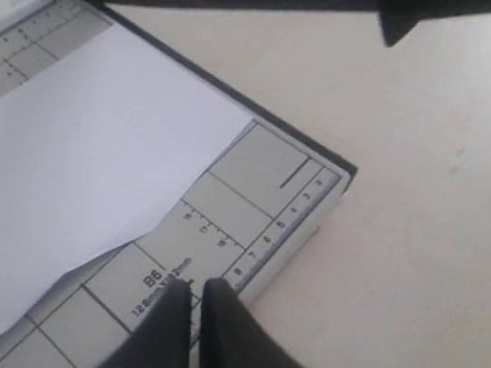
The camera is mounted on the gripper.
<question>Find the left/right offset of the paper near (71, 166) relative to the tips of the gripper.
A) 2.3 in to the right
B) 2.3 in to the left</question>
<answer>B) 2.3 in to the left</answer>
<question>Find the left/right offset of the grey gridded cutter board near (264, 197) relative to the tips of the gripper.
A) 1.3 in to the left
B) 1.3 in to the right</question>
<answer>B) 1.3 in to the right</answer>
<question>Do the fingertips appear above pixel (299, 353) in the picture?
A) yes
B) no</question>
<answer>A) yes</answer>
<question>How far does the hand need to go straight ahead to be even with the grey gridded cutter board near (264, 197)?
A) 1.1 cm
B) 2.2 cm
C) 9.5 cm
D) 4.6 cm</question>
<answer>C) 9.5 cm</answer>
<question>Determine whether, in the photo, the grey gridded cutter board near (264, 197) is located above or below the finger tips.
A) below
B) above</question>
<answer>B) above</answer>
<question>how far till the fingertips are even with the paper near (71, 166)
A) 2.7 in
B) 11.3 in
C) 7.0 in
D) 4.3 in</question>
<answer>D) 4.3 in</answer>
